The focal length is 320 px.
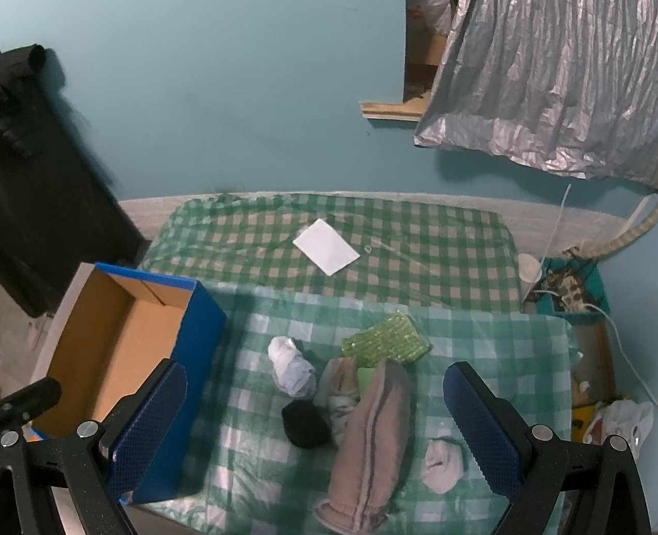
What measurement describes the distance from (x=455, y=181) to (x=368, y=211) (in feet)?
0.954

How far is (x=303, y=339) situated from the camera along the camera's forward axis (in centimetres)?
45.0

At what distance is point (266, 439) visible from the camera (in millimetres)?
371

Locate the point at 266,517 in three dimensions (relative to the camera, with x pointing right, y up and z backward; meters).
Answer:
(-0.076, -0.320, -0.308)

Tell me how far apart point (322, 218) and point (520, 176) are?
25.61 inches

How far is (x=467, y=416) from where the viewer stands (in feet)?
0.287

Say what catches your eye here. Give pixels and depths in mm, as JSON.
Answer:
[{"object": "checkered table", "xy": [481, 354], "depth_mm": 413}, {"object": "ribbed grey sock", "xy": [370, 444], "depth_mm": 293}, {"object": "bumpy green sponge", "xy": [386, 341], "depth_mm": 427}]

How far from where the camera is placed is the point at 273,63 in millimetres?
641

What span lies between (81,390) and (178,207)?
2.707ft

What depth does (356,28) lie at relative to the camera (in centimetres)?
55.2

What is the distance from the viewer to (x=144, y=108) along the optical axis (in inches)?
29.14

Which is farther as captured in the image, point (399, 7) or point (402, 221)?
point (402, 221)

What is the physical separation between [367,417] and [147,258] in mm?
976

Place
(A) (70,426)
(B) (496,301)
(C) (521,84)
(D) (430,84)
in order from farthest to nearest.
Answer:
(B) (496,301) → (D) (430,84) → (C) (521,84) → (A) (70,426)

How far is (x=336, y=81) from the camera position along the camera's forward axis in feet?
2.218

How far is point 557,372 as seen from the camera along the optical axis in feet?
1.220

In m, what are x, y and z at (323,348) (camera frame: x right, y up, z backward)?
(-0.007, -0.114, -0.441)

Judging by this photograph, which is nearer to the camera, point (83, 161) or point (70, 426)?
point (70, 426)
